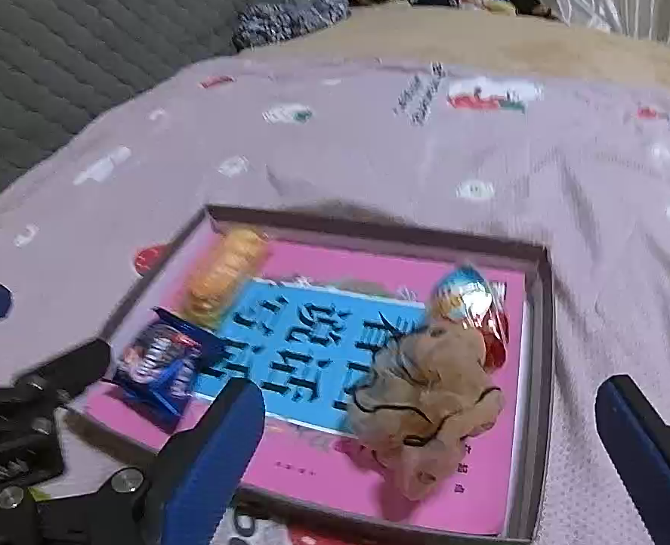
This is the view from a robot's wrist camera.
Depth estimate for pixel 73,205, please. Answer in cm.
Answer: About 50.3 cm.
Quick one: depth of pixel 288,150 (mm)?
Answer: About 528 mm.
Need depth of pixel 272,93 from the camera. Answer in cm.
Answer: About 68.6 cm.
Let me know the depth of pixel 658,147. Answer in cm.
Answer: About 47.3 cm.
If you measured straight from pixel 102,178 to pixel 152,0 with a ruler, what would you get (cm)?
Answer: About 57.8 cm.
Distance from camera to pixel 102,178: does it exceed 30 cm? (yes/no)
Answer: Yes.
